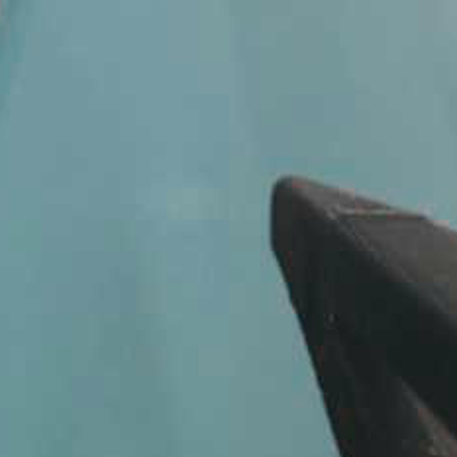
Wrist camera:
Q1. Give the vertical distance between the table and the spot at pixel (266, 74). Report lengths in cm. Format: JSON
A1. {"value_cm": 0.0}

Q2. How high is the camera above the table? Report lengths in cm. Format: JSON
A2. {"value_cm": 26.2}

